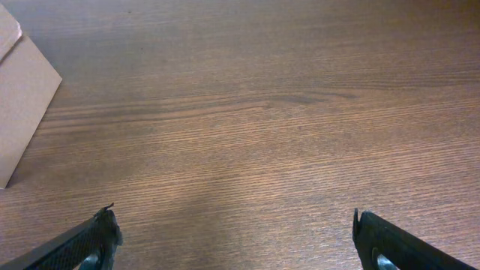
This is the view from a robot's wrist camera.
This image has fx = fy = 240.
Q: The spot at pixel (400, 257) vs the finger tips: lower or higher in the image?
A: In the image, the spot at pixel (400, 257) appears lower than the finger tips.
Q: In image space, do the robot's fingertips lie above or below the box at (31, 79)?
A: The robot's fingertips appear below the box at (31, 79) in the image.
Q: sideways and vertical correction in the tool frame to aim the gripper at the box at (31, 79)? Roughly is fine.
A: You'd move 20 centimeters to the left and 2 centimeters up.
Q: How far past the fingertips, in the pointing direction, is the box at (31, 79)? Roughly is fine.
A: 16 centimeters more.
